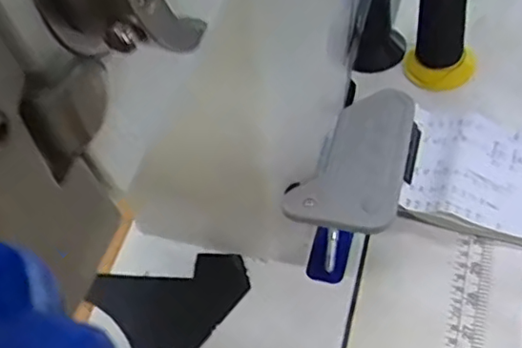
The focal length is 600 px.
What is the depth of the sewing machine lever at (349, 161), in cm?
39.1
